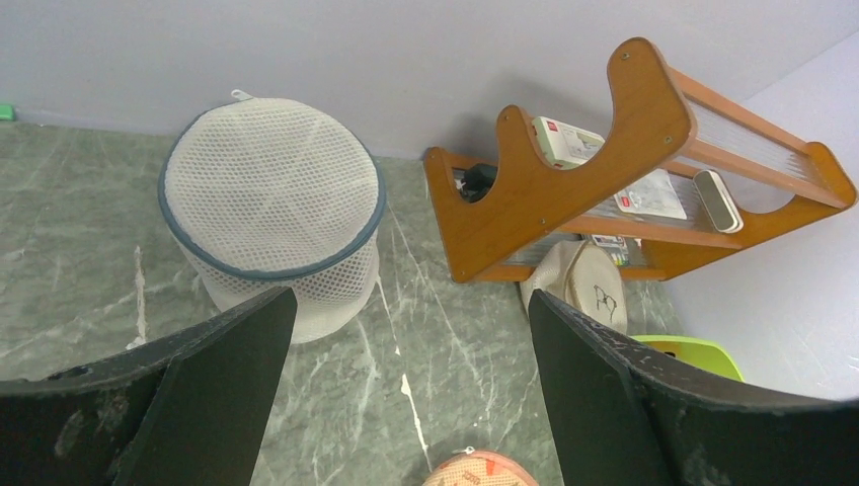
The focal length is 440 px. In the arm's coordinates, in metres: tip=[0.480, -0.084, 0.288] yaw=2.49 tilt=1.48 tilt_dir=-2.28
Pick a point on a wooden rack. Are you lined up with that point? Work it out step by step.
Wooden rack: at (684, 131)
Going straight down, the gripper lands at: (246, 428)
Offset right in the picture ≈ 0.210 m
Offset up in the picture ≈ 0.179 m
Picture right, in the arm's axes = (cos(yaw), sin(yaw)) = (cos(2.49), sin(2.49)) = (-0.795, 0.606)
Picture up, in the arm's axes = (-sin(yaw), cos(yaw)) = (-0.606, -0.795)
Move = offset right · picture right + offset up · picture up = 0.210 · (-0.795, 0.606) + 0.179 · (-0.606, -0.795) = (-0.275, -0.015) m
New position = tip + move = (0.480, -0.084) + (-0.275, -0.015) = (0.205, -0.099) m
Length of the move = √((-0.275)² + (-0.015)²) = 0.275 m
Lined up (within 0.02 m)? 0.275 ≥ 0.02, so no
